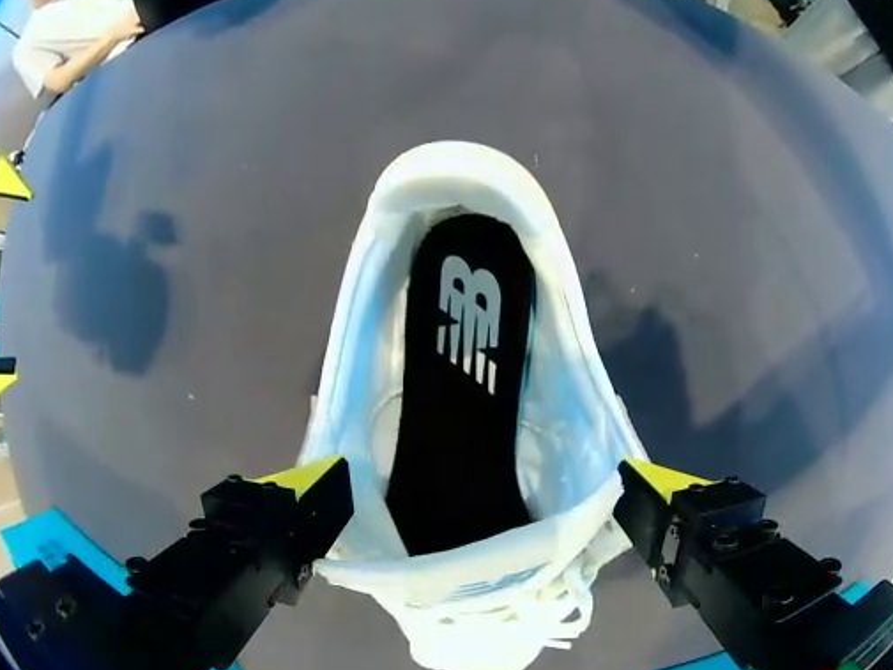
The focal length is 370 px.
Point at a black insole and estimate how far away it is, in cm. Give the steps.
Pixel: (455, 421)
Opposite edges: (404, 383), (520, 385)
Apparent span = √((520 - 404)² + (385 - 383)²) = 116 px
True span ≈ 5.3 cm
Distance = focal length × true span / apparent span = 370 × 5.3 / 116 = 16.9 cm
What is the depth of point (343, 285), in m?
0.123
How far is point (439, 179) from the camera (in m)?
0.091
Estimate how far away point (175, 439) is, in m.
0.201
